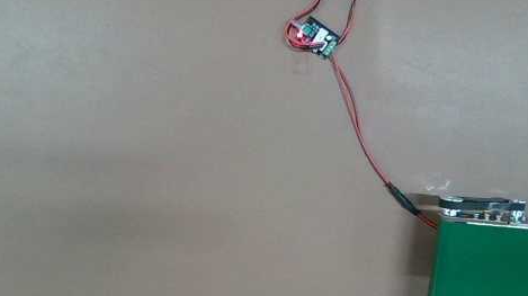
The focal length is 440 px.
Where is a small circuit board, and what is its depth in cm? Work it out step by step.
Location: (316, 33)
Edges: (300, 26), (332, 48)
Apparent size = sqrt((332 - 300)^2 + (48 - 26)^2) = 39 px
True size: about 5.1 cm
Depth = focal length * true size / apparent size = 440 * 5.1 / 39 = 57.5 cm
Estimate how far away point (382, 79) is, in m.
0.579
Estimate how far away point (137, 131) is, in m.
0.586
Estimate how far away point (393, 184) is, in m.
0.596
